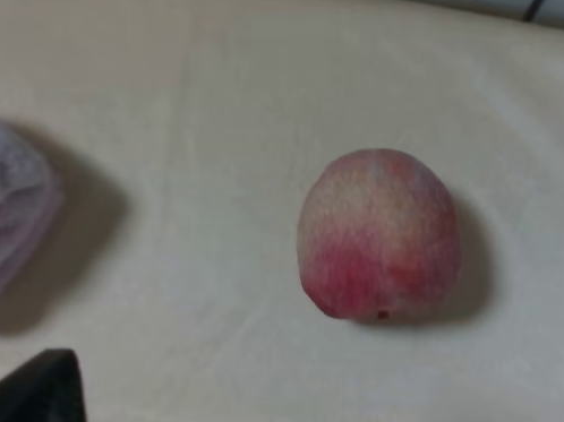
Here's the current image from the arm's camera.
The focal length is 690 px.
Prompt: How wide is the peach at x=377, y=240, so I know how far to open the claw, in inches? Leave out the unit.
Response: 2.4

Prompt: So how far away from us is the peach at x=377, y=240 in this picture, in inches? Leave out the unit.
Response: 9.8

